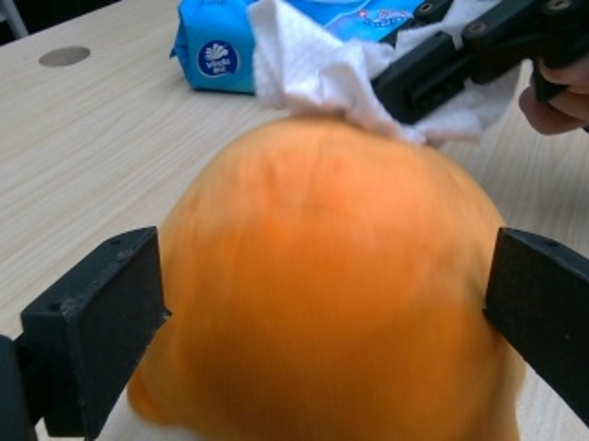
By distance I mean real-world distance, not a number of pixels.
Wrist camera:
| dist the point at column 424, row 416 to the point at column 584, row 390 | 1.2 inches. |
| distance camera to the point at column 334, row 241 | 3.5 inches. |
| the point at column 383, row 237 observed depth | 3.6 inches. |
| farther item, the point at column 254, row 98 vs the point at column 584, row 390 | The point at column 254, row 98. |
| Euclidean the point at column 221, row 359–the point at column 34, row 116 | 12.7 inches. |
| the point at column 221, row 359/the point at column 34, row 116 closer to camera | The point at column 221, row 359. |
